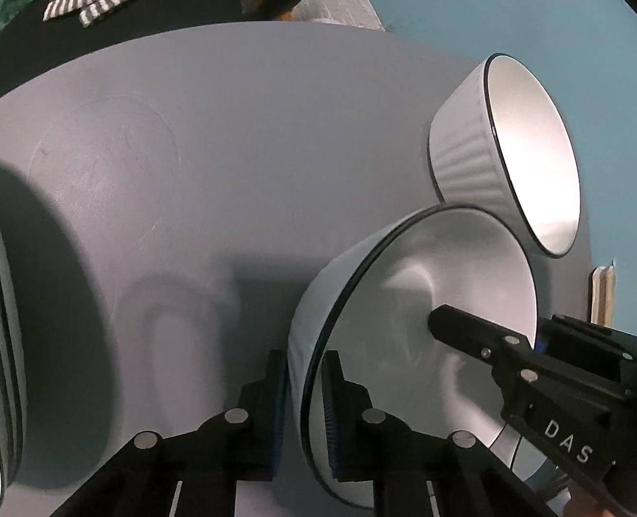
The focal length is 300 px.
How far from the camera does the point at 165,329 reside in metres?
0.108

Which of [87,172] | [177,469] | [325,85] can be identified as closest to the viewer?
[177,469]

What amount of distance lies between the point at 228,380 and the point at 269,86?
136mm

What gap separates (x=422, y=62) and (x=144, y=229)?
19.0cm

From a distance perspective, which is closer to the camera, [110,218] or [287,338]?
[110,218]

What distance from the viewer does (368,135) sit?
0.465ft

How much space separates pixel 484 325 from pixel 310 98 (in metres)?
0.134

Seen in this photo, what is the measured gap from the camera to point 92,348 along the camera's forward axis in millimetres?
95

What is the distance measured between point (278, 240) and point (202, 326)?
4.8cm

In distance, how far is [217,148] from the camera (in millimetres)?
115

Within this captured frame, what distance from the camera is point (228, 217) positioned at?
0.118 metres

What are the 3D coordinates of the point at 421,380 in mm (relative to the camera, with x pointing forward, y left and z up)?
(141, -55, -63)

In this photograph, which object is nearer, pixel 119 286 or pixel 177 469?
pixel 177 469

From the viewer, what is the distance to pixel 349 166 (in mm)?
138

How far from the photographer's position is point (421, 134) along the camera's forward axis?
155 millimetres

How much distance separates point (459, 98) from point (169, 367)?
0.582ft

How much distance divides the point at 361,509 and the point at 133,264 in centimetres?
20.6

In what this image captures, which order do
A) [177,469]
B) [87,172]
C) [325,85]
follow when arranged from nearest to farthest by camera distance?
[177,469] < [87,172] < [325,85]

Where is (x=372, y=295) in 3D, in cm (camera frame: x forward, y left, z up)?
(13.4, -2.5, -1.7)

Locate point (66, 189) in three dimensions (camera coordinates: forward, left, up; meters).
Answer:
(0.090, 0.105, 0.033)

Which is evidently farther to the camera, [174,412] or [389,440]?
[174,412]

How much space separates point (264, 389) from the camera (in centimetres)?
8.6

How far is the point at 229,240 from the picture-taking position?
11.8cm
